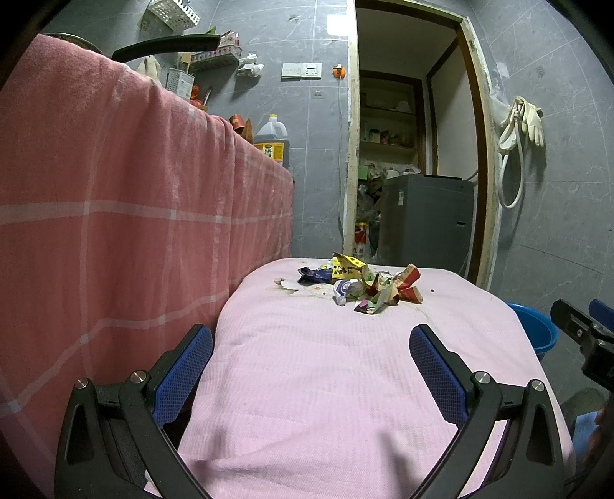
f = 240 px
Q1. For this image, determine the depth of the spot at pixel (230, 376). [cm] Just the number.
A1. 17.8

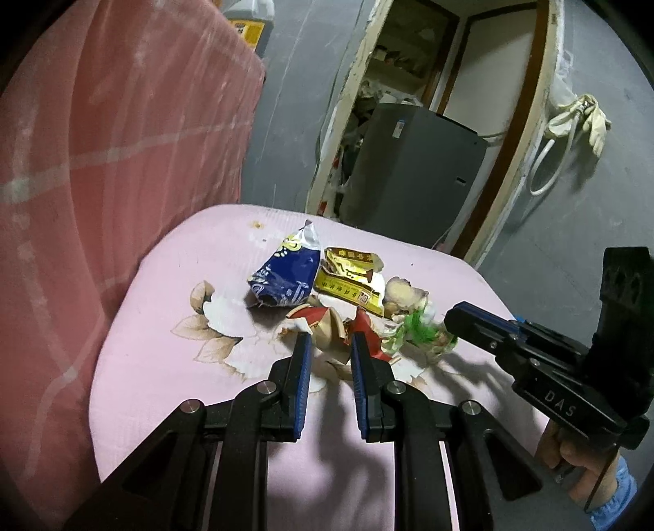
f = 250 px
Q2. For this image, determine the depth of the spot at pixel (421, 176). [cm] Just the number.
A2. 107.0

